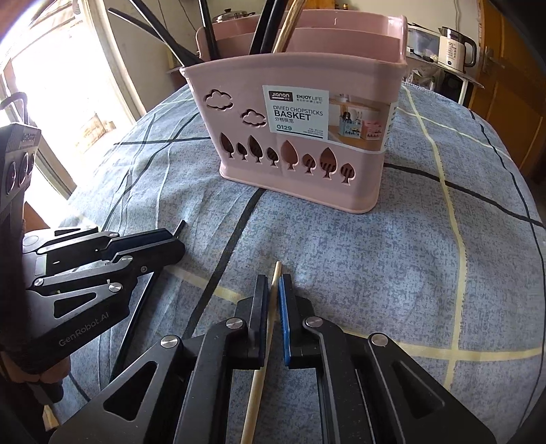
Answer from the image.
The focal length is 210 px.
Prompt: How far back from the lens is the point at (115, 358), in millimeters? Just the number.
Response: 105

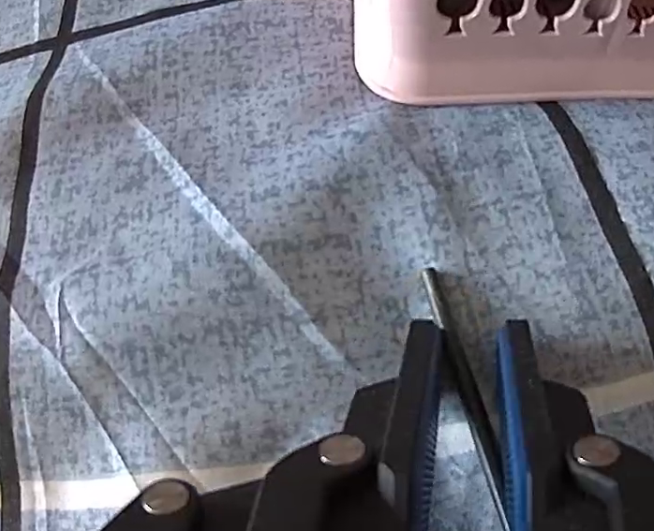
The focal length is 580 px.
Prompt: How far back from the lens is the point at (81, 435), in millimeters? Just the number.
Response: 124

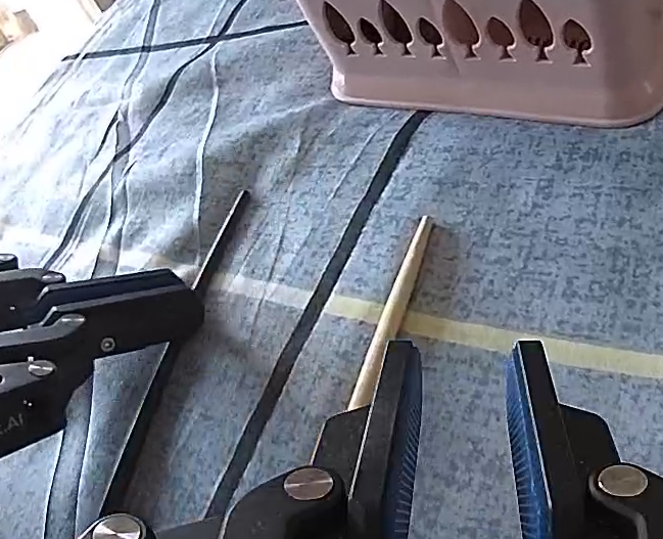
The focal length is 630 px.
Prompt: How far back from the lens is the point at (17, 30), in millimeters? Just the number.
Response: 3386

